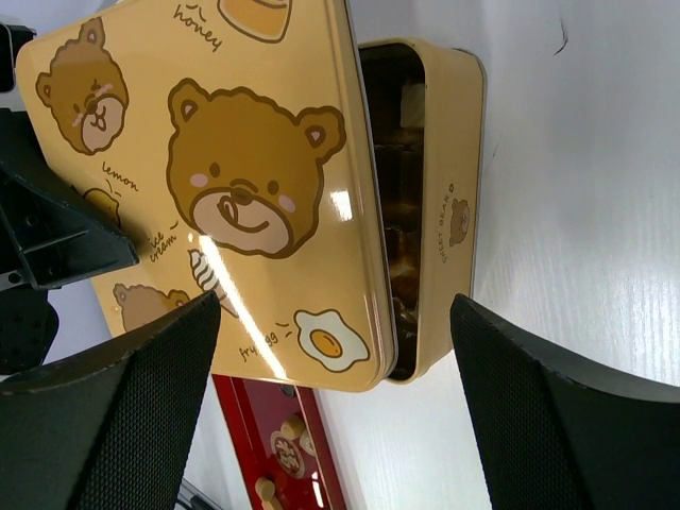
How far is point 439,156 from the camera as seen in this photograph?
0.20 m

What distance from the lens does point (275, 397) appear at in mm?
438

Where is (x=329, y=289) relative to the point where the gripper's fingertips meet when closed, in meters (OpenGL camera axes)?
(-0.002, 0.004, -0.021)

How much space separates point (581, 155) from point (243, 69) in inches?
6.25

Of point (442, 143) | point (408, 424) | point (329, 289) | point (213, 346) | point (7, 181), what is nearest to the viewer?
point (213, 346)

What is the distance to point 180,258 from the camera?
0.20m

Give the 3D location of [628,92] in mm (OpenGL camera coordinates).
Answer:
(125, 71, -180)

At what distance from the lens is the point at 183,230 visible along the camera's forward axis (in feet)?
0.64

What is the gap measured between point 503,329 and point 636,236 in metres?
0.13

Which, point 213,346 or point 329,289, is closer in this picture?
point 213,346

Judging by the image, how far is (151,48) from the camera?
17.0 centimetres

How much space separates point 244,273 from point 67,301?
731 mm

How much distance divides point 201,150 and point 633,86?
0.19m

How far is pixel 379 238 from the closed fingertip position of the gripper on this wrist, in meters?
0.03

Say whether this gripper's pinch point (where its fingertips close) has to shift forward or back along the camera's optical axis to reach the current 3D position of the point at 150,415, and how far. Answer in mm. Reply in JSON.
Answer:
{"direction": "back", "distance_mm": 53}

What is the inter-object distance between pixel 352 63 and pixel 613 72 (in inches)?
4.83

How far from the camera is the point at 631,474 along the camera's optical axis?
0.199 feet

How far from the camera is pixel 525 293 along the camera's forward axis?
23.2 cm

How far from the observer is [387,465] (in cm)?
34.6

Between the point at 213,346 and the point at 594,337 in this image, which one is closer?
the point at 213,346

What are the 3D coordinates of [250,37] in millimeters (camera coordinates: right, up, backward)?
(-33, 79, -151)

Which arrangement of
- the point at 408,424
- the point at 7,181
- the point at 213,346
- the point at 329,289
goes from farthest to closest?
the point at 408,424, the point at 7,181, the point at 329,289, the point at 213,346

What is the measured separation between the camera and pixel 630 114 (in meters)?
0.18

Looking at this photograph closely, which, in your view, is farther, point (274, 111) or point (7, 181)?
point (7, 181)

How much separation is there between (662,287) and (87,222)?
0.919 ft

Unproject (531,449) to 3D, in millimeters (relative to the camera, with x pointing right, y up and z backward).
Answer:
(40, -41, -87)

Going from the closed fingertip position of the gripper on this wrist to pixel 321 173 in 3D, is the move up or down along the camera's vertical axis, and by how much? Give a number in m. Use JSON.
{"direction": "up", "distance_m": 0.048}
